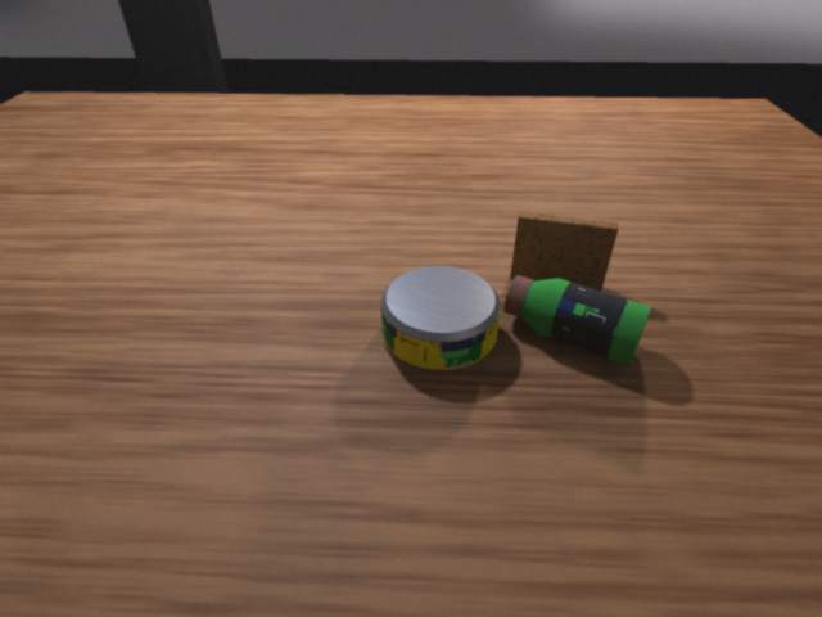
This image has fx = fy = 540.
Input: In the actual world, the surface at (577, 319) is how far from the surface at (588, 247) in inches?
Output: 3 inches
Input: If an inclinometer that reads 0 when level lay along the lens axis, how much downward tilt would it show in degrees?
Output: 39°
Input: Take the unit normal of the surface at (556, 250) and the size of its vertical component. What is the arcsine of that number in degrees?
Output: 0°
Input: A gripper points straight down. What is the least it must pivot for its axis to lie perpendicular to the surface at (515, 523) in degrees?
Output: 0°
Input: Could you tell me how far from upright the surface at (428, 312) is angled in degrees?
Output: 90°
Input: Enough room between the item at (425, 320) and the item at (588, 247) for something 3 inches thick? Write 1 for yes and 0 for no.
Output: 0
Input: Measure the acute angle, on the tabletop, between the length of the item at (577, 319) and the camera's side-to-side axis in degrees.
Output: 31°
